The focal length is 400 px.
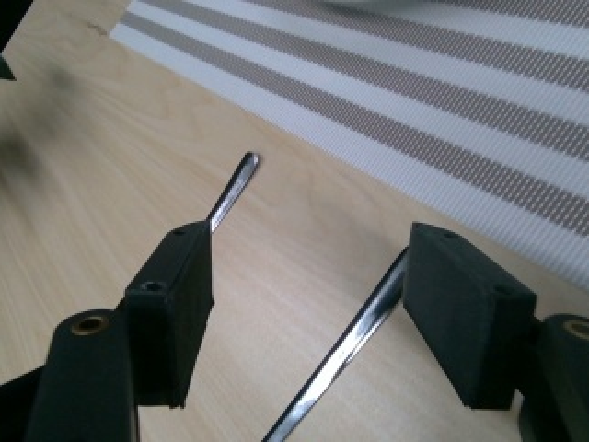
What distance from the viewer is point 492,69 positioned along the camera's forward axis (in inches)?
6.40

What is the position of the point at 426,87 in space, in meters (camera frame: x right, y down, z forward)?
(0.056, -0.057, 0.174)

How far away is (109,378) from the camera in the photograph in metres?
0.053

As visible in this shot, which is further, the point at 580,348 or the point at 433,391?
the point at 433,391

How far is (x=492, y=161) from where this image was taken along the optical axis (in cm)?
15.2

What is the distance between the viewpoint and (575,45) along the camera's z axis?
0.151 metres

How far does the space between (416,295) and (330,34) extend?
0.161 m

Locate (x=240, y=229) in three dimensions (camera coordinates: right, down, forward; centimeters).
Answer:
(-2.7, 0.4, 19.9)

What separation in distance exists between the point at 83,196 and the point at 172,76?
10.5cm

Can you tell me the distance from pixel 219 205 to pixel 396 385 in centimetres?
12.0

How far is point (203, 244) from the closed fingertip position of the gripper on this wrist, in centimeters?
3.1

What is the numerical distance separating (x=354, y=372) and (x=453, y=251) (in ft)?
0.279

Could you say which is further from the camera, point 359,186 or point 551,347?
point 359,186

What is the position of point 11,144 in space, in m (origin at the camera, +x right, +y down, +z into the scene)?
(-0.266, -0.072, 0.359)

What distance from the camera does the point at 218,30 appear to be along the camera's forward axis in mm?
256

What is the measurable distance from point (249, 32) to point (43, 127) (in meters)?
0.218

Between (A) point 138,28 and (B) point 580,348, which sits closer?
(B) point 580,348

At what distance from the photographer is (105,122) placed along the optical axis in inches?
11.39

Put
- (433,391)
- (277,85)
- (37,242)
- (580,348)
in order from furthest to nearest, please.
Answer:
(37,242) > (277,85) > (433,391) > (580,348)

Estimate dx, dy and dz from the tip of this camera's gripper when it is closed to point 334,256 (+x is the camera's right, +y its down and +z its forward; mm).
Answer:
(15, 9, 58)

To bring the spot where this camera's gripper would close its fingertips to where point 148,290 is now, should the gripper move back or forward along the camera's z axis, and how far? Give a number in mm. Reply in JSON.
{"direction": "back", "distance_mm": 45}

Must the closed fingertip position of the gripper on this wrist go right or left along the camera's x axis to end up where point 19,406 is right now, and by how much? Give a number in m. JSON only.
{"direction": "left", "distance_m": 0.043}

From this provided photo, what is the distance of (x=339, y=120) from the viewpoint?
0.190m

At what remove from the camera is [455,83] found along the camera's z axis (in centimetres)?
16.8

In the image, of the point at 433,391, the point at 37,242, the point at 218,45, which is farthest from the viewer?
the point at 37,242

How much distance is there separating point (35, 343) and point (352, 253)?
0.727 ft

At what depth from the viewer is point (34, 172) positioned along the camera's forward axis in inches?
12.66
